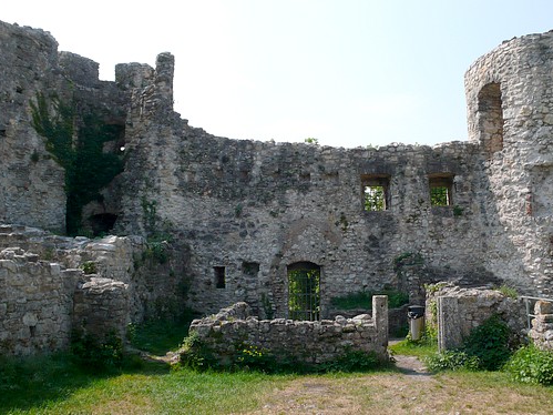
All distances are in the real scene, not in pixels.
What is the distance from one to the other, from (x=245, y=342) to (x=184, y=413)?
124 inches

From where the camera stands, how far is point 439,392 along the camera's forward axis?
943 cm

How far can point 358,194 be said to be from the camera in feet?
64.5

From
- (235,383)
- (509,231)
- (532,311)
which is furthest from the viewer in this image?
(509,231)

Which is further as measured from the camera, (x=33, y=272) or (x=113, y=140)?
(x=113, y=140)

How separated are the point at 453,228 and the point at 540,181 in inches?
138

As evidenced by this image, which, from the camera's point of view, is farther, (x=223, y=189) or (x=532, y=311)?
(x=223, y=189)

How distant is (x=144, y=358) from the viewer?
38.6 feet

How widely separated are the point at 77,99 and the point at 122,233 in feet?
17.6

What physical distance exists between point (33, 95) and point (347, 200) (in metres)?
10.7

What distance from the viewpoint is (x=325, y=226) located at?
19.5 meters

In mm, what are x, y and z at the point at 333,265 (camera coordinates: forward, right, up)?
(19271, 1933, -1987)

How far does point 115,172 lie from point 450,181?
11.9 metres

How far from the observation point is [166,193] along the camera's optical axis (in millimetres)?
19382

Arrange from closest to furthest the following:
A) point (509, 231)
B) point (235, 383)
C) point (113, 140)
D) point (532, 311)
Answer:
point (235, 383) < point (532, 311) < point (509, 231) < point (113, 140)

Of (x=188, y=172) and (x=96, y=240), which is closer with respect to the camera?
(x=96, y=240)

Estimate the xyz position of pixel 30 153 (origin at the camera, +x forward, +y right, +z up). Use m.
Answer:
(17.97, -7.61, 1.67)

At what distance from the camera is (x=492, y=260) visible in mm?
18261

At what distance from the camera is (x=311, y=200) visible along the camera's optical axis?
1973 cm

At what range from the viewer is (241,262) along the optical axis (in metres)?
19.4

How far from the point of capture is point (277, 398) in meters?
9.05

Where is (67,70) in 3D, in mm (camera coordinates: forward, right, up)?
(21272, -7697, 5039)

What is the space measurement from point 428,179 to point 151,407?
13767 mm
